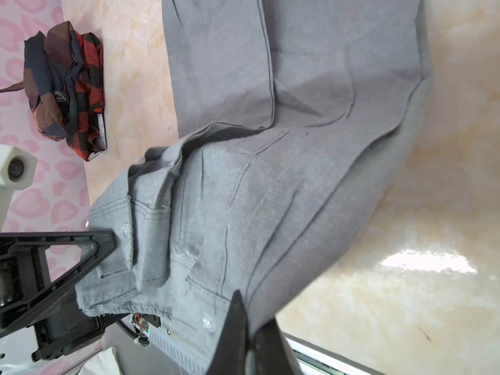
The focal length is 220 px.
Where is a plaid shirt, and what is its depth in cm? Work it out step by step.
Position in the image: (65, 85)
Opposite edges: (41, 134), (98, 38)
Span in pixels = √((98 − 41)² + (134 − 38)²) = 112 px
True span ≈ 21.3 cm
Distance = focal length × true span ÷ span in pixels = 220 × 21.3 ÷ 112 = 41.8 cm
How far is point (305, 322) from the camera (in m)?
0.217
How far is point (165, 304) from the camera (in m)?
0.170
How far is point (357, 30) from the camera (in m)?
0.151
